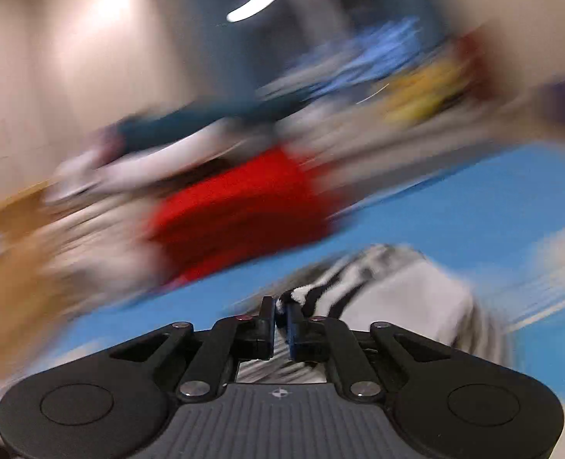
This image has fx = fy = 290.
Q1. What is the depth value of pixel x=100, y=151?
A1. Relative to the camera, pixel x=100, y=151 sits at a depth of 90.9cm.

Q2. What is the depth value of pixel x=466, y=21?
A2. Relative to the camera, pixel x=466, y=21 sits at a depth of 95.2cm.

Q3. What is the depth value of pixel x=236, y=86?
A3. Relative to the camera, pixel x=236, y=86 sits at a depth of 164.2cm.

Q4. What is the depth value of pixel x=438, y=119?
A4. Relative to the camera, pixel x=438, y=119 sits at a depth of 101.8cm.

